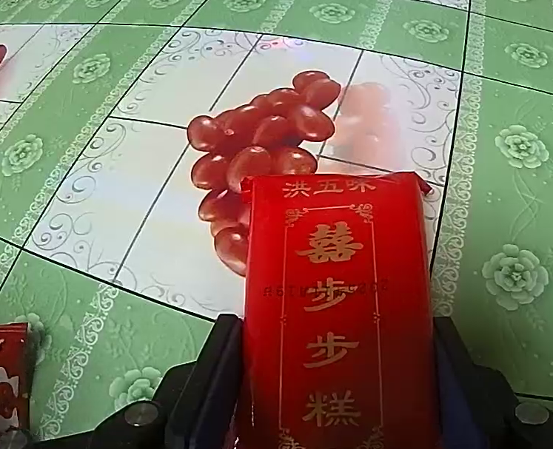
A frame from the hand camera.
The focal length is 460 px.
The distance between the lens and the spot at (257, 325) is 4.5 inches.
Checking the spot at (545, 149) against the spot at (21, 18), the one with less depth is the spot at (545, 149).
In camera coordinates, the spot at (42, 107) has a depth of 7.8 inches.
The distance from the camera to the spot at (378, 424) is 3.8 inches.
Measured point to point, the spot at (545, 149) and the spot at (42, 107) are 8.9 inches apart.
The camera's distance to the spot at (85, 356) comes out to 5.1 inches.
